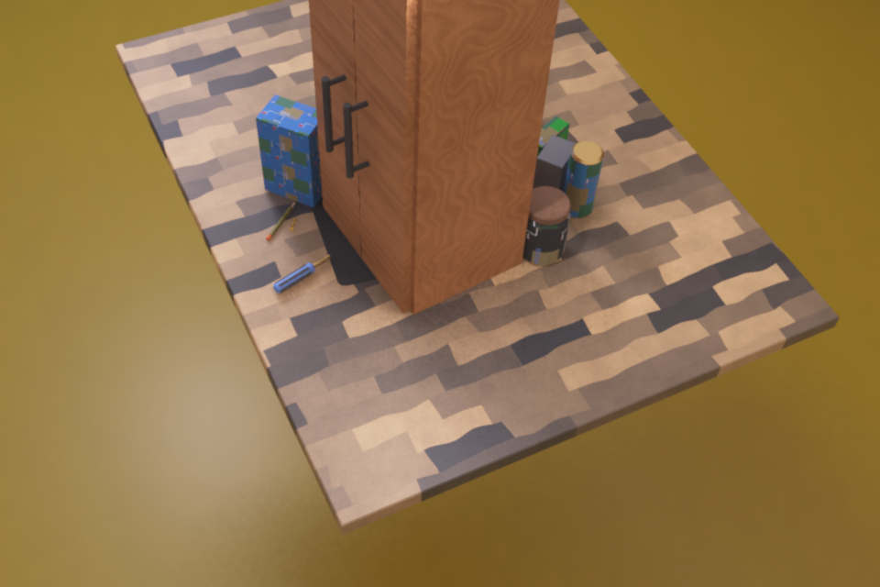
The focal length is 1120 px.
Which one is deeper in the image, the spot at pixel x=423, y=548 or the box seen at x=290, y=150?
spot at pixel x=423, y=548

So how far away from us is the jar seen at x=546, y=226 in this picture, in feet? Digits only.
5.7

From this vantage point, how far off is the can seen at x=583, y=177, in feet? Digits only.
5.9

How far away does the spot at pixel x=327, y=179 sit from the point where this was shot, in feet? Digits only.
5.8

